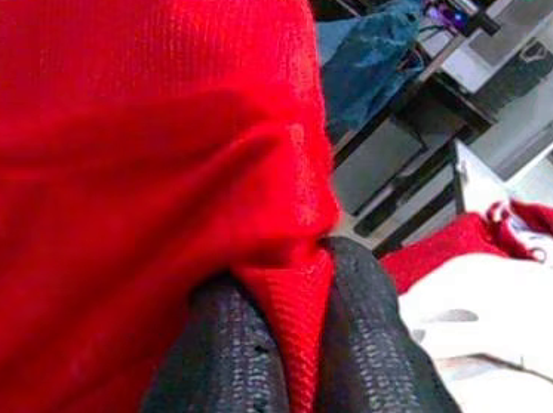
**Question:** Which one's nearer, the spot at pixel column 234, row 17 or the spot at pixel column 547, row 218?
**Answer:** spot at pixel column 234, row 17

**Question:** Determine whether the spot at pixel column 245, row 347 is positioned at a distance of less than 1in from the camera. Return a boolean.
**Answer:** False

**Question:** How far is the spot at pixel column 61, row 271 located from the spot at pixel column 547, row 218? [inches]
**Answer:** 30

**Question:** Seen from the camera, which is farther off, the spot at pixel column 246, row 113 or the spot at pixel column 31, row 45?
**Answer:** spot at pixel column 31, row 45

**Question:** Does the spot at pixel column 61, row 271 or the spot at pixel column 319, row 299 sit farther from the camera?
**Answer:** spot at pixel column 61, row 271

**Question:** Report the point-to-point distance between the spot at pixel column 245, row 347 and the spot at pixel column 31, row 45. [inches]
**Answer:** 3

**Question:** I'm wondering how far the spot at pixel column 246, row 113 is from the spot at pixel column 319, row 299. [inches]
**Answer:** 1

